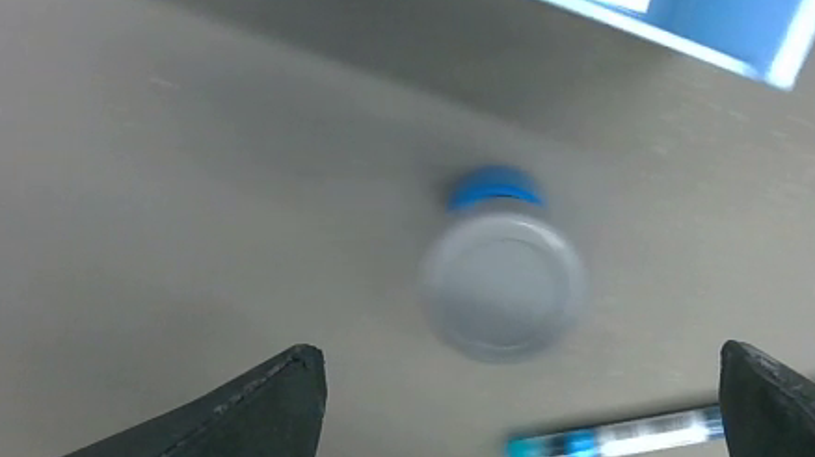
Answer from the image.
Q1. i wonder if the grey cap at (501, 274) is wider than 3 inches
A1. No.

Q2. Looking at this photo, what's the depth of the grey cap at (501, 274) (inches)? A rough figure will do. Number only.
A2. 6

